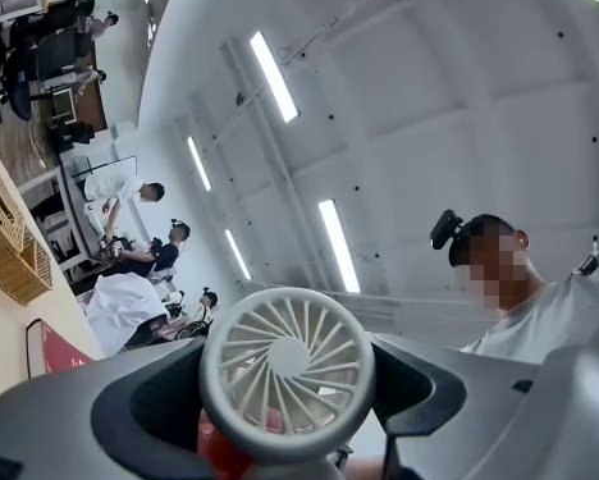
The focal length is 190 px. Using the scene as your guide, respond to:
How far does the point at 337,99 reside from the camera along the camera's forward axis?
7.804ft

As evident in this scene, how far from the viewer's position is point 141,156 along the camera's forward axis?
3.58 meters

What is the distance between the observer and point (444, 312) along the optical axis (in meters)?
2.37

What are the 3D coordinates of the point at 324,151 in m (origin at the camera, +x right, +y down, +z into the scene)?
(0.399, -1.369, 2.855)

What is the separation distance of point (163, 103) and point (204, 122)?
43.04 inches

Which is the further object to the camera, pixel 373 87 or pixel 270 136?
pixel 270 136

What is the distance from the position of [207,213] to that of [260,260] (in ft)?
6.29

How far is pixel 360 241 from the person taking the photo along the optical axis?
311.6cm

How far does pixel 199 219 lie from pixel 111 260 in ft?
11.21

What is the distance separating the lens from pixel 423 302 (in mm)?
2449

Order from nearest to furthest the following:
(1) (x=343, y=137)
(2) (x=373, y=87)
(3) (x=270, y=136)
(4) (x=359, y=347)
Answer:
(4) (x=359, y=347)
(2) (x=373, y=87)
(1) (x=343, y=137)
(3) (x=270, y=136)

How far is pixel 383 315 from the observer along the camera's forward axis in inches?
120.59

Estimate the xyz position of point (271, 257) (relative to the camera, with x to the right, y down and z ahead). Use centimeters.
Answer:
(-64.6, 42.5, 449.7)

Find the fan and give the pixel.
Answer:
[287, 366]

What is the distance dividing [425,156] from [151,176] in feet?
17.70

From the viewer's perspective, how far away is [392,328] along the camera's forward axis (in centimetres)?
303.2

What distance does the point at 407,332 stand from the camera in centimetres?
286.2

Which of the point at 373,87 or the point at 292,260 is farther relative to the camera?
the point at 292,260
